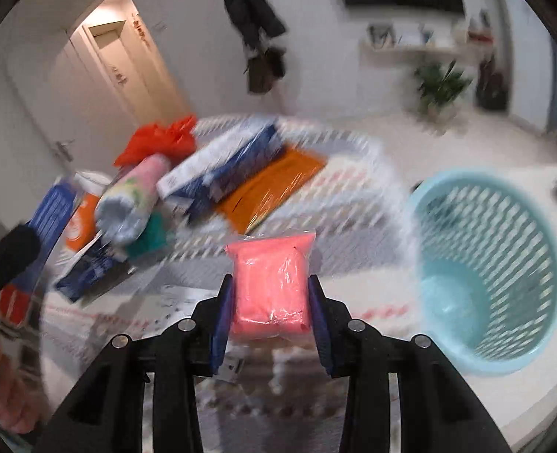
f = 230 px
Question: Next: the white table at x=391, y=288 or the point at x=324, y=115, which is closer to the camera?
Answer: white table at x=391, y=288

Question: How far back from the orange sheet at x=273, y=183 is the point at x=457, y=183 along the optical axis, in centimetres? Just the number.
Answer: 4.1

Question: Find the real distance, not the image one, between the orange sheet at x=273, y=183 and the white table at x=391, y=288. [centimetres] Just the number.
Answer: 13.3

